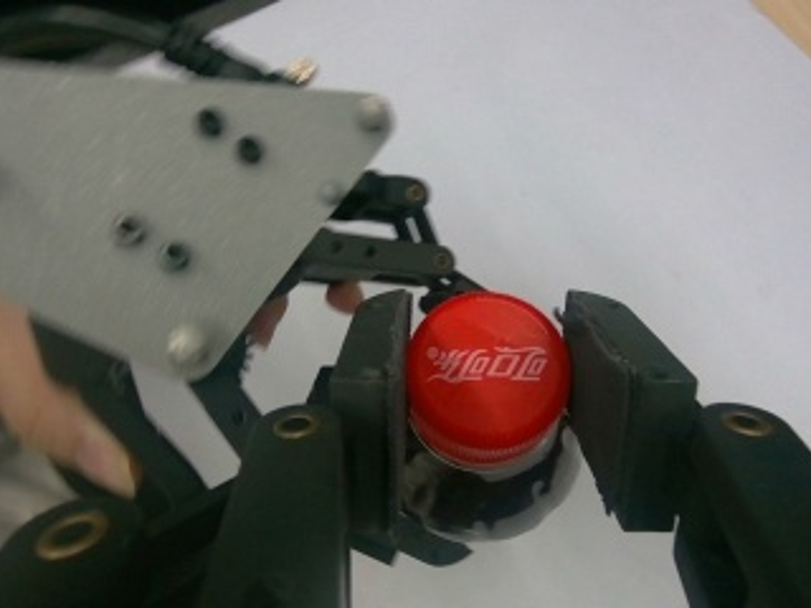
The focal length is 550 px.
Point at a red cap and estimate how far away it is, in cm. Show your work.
Location: (487, 355)
Opposite edges: (487, 292), (487, 467)
Apparent span = 467 - 292 = 175 px
Physical span: about 3.7 cm
Depth = focal length * physical span / apparent span = 550 * 3.7 / 175 = 11.6 cm
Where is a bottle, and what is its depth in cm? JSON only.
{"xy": [492, 449], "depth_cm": 10.8}
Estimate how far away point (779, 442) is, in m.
0.066
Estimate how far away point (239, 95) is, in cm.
9.6
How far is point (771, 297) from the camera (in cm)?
31.5
